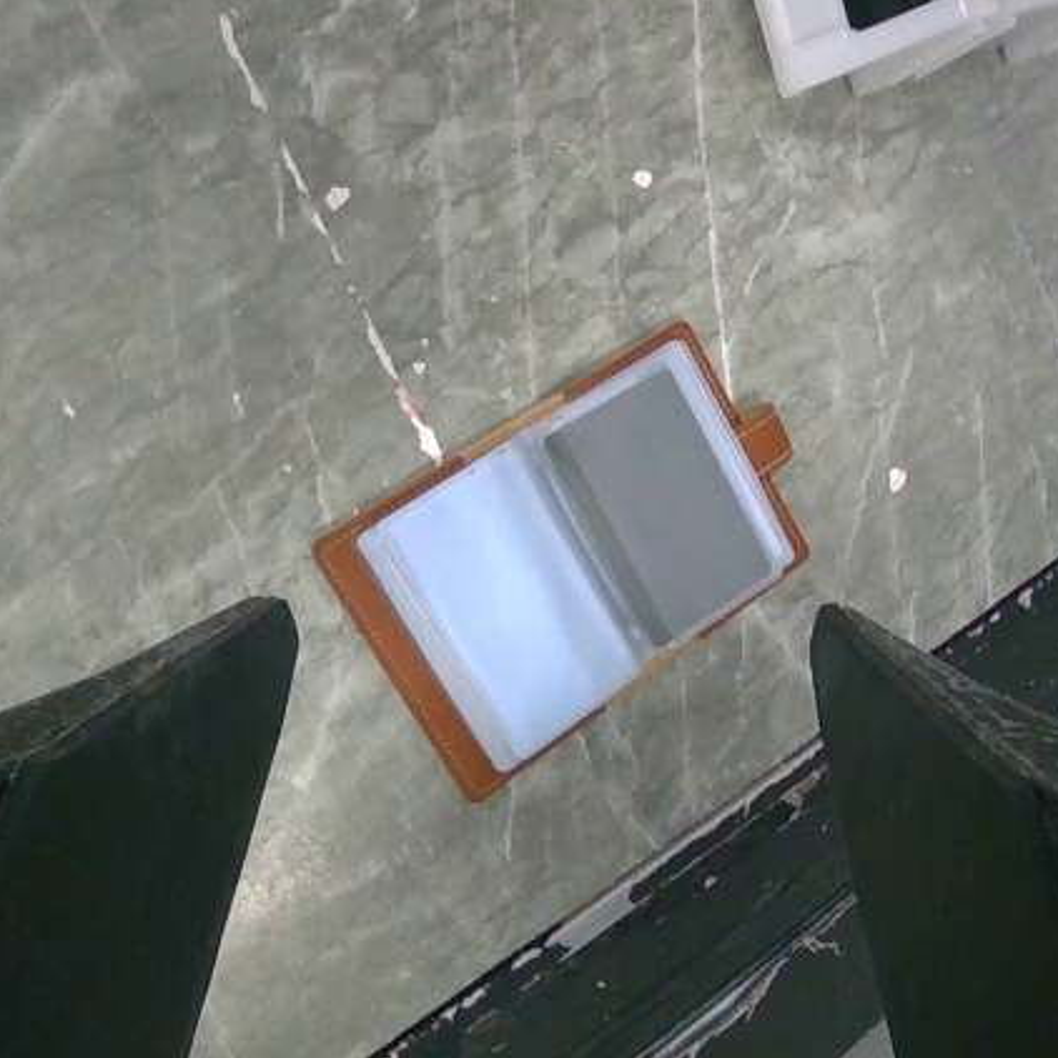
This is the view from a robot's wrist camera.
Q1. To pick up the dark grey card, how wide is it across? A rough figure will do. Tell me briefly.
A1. Around 0.05 m across.

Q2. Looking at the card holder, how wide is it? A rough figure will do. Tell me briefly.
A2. Best guess: 0.10 m.

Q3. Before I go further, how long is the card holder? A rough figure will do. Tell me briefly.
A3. Best guess, 0.17 m.

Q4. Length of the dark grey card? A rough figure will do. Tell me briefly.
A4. Estimated 0.09 m.

